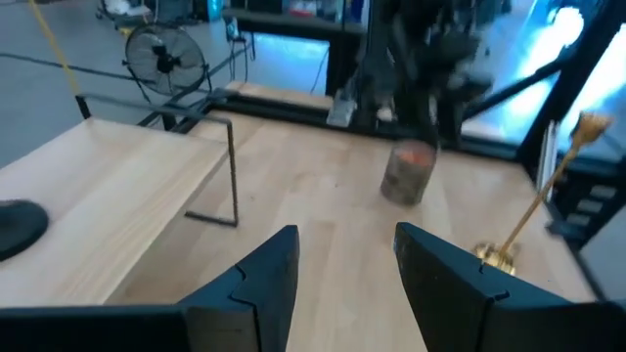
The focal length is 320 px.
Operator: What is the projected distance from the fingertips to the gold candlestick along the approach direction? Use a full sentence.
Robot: In the gripper's forward direction, the gap from the tips to the gold candlestick measures 22.0 centimetres.
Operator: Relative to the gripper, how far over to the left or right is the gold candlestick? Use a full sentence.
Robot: The horizontal offset in the image from the tool tip to the gold candlestick is 26.9 centimetres right.
